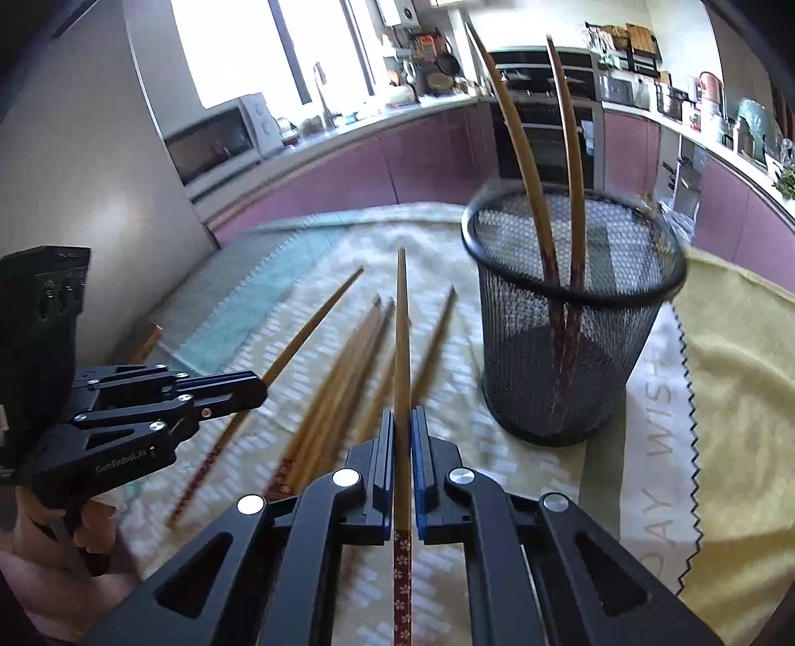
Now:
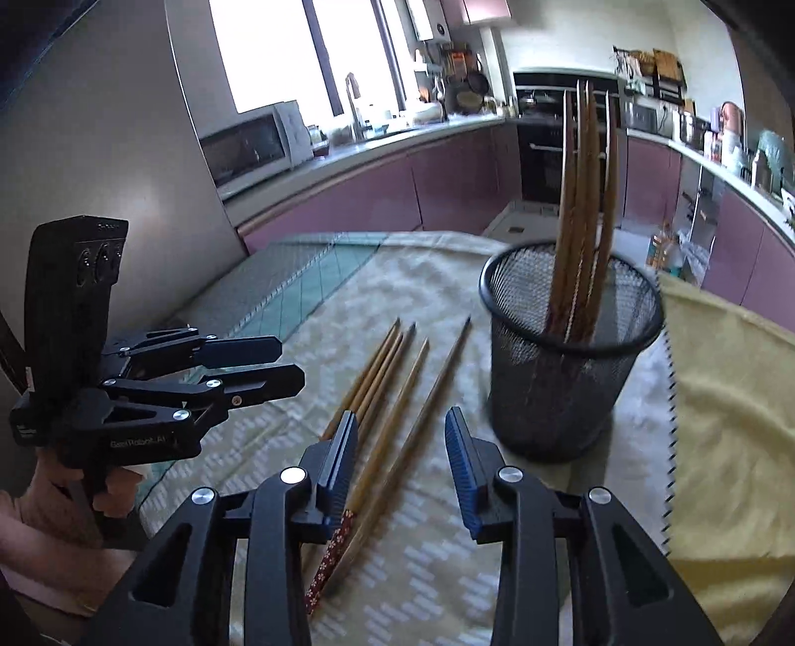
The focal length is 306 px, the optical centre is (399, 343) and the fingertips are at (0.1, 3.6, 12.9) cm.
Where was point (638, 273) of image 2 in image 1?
[645, 217]
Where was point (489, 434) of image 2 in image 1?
[486, 417]
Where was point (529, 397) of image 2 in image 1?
[532, 367]
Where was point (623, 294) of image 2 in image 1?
[630, 241]
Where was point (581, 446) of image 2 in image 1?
[594, 422]
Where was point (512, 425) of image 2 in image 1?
[511, 404]
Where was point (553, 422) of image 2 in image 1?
[558, 396]
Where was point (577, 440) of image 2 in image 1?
[588, 415]
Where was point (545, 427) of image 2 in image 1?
[550, 403]
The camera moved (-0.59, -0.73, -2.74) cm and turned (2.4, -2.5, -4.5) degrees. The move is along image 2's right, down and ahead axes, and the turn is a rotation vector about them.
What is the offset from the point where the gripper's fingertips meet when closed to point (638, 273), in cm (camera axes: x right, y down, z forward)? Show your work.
In image 1: (645, 217)
Lens distortion: too large to triangulate
Depth ≈ 11.4 cm
Right of the camera ≈ 11.9 cm
Down from the camera ≈ -3.5 cm
Offset = (right, down, depth) - fingertips = (11.9, -3.5, 11.4) - (0.1, 3.6, 12.9) = (11.8, -7.1, -1.5) cm
Between the fingers? no
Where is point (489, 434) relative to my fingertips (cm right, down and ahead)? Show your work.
In image 1: (486, 417)
Lens distortion: small
Corrected for the turn = (486, 417) rotated by (-2.4, 2.5, 4.5) degrees = (495, 439)
Shift in x = 495 - 489 = 6 px, too small to triangulate
Depth ≈ 17.6 cm
Right of the camera ≈ 5.5 cm
Down from the camera ≈ 5.6 cm
Offset = (right, down, depth) - fingertips = (5.5, 5.6, 17.6) - (0.1, 3.6, 12.9) = (5.4, 2.0, 4.7) cm
Between the fingers? no
